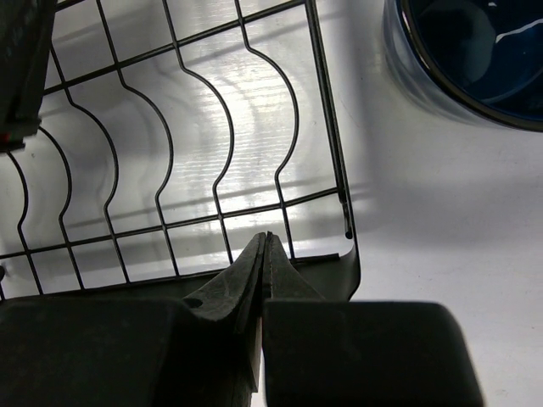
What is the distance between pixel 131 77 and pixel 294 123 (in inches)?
4.04

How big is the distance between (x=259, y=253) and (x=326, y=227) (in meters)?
0.087

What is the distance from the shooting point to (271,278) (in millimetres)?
93

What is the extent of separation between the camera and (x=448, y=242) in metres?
0.185

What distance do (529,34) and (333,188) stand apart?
115mm

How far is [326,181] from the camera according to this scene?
0.191 meters

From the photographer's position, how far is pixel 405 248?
0.625 ft

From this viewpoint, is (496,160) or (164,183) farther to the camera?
(164,183)

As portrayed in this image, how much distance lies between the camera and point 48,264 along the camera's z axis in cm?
24.6

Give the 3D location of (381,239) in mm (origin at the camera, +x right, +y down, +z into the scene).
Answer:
(60, 22, 192)

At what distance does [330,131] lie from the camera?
0.593ft

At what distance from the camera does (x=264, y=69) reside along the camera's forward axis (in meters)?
0.182

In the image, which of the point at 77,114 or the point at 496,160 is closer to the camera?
the point at 496,160

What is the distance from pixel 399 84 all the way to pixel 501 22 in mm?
50

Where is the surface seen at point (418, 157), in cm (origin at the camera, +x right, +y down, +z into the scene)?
(7.5, -2.4, 17.7)

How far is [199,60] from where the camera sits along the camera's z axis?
18.8cm

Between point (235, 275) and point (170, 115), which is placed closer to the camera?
point (235, 275)

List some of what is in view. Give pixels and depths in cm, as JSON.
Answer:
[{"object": "navy cup", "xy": [475, 52], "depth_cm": 15.8}]
